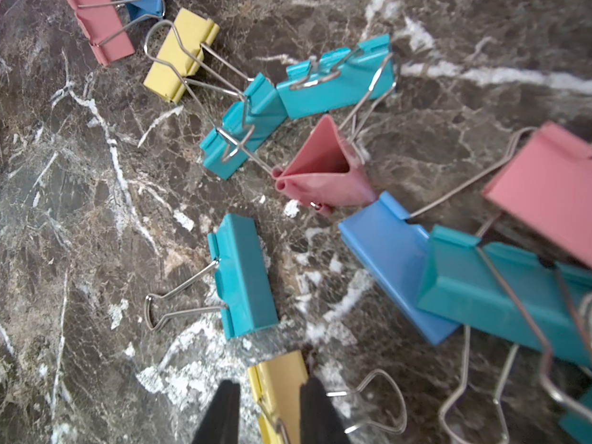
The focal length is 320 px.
Query: What left-right shift would put the TCP in line with the teal clip near (x=246, y=275)?
Result: left: 9 millimetres
Query: What lateral offset separates the yellow clip near (x=277, y=366) from the gripper's fingertips?
Result: right: 5 millimetres
Query: how far in front of the tool tip is the yellow clip near (x=277, y=366), along the approach
Result: 27 millimetres
Query: How far off is the teal clip near (x=246, y=275) from whoever took this picture?
Result: 143 millimetres
